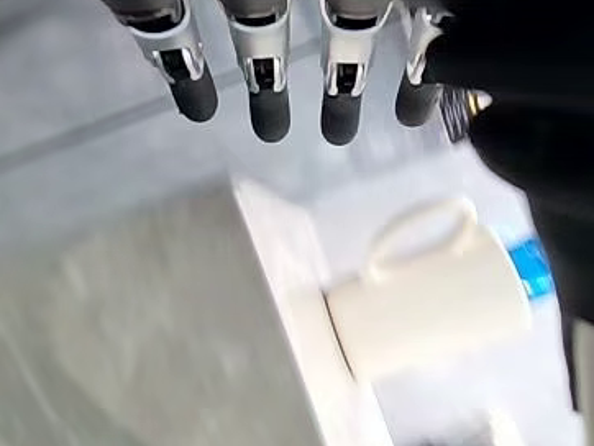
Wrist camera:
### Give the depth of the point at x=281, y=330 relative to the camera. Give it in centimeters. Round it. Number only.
18

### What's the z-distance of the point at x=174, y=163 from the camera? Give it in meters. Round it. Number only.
0.61

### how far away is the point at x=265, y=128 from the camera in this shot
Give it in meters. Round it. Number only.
0.15

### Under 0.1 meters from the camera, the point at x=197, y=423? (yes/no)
no

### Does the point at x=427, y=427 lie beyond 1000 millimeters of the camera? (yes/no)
no

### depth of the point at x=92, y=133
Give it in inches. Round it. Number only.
24

